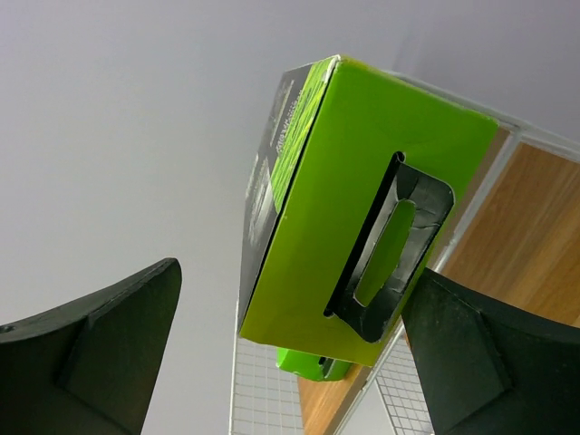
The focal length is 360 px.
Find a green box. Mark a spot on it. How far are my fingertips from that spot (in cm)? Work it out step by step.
Where the fingertips would meet: at (281, 261), depth ≈ 14.9 cm
Green box: at (343, 115), depth ≈ 9.3 cm
Ahead = object depth - fingertip depth = 9.3 - 14.9 = -5.6 cm
Right of the fingertips ≈ 1.7 cm
Down from the fingertips ≈ -4.5 cm
Straight-line distance = sqrt(ahead^2 + right^2 + down^2) = sqrt((-5.6)^2 + 1.7^2 + (-4.5)^2) = 7.4 cm
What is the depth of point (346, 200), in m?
0.10
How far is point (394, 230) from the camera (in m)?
0.10
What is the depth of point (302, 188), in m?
0.10
